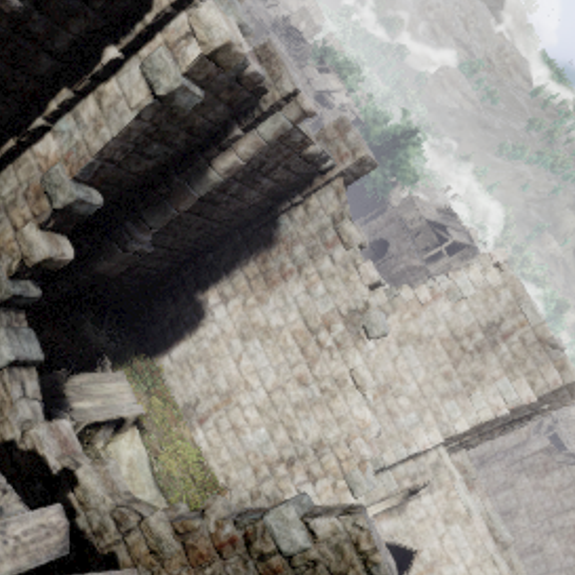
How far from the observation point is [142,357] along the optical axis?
19833 mm

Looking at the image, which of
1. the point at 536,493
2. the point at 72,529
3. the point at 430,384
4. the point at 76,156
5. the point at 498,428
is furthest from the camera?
the point at 536,493

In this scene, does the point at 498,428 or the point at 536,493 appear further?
the point at 536,493

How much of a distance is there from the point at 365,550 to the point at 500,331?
14.5 meters

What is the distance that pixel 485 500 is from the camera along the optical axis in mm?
24855

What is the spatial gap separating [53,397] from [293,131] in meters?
8.30

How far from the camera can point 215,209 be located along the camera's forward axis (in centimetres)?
1789

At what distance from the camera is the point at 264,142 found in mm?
14880

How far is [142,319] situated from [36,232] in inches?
395

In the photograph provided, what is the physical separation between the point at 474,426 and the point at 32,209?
1578 centimetres

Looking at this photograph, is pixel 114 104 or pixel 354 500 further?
pixel 354 500

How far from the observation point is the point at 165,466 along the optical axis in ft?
56.7

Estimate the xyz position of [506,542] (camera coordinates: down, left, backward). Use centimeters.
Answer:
(913, -763, -2423)

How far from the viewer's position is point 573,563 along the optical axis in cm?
4369

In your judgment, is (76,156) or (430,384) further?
(430,384)

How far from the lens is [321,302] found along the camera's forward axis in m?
18.9

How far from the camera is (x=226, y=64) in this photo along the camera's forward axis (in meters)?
10.8

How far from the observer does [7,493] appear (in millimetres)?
4351

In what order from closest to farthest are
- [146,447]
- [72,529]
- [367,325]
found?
1. [72,529]
2. [146,447]
3. [367,325]

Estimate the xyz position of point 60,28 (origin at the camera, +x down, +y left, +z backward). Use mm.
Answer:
(-3675, 3321, -9869)

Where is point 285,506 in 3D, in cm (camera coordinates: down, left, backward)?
(303, 5, -904)

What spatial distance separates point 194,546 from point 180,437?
378 inches

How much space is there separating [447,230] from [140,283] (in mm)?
65534
